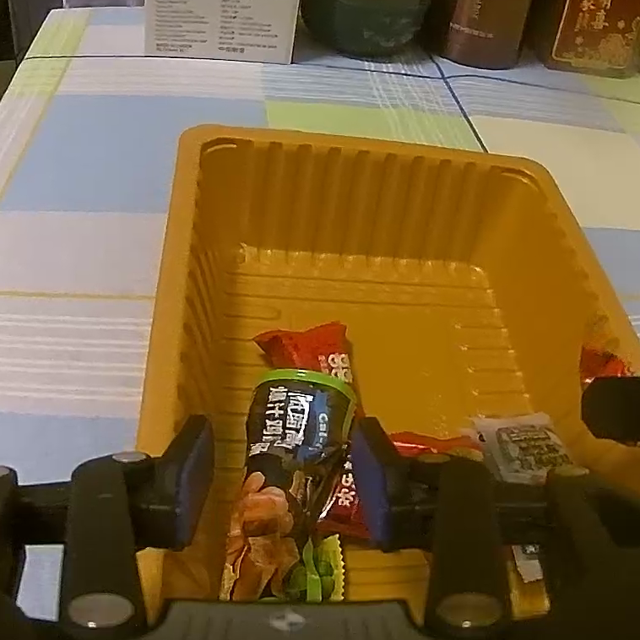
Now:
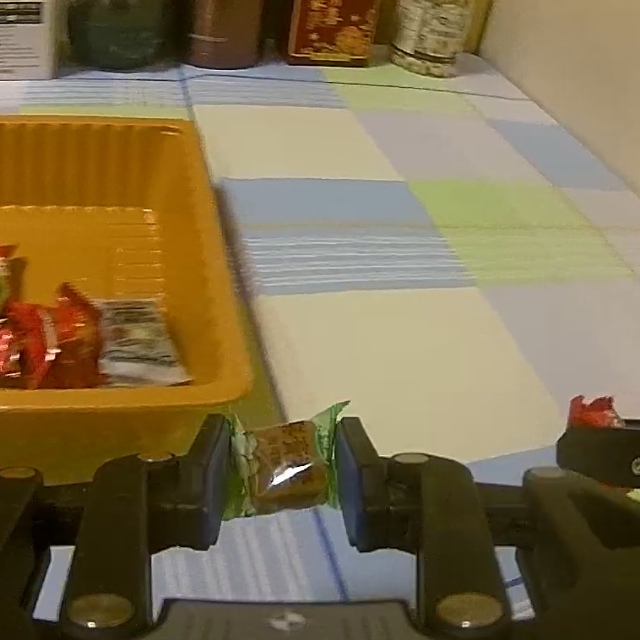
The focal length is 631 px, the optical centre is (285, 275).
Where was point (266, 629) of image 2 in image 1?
on the gripper
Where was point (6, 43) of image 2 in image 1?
[238, 16]
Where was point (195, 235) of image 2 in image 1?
[605, 345]
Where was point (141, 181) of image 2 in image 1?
[472, 233]
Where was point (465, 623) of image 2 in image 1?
on the gripper
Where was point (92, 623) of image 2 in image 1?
on the gripper
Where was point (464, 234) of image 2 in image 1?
out of view
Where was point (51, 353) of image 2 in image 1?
hidden
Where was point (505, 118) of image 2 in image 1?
out of view
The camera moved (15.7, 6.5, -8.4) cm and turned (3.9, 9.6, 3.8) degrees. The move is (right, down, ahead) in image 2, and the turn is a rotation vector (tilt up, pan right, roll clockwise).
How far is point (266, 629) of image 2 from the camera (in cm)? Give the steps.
In image 1: it moves with the camera, so can't triangulate
Estimated depth ≈ 5.8 cm
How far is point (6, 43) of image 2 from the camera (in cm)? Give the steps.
In image 1: (238, 16)
Lens distortion: too large to triangulate
Estimated depth ≈ 58.9 cm
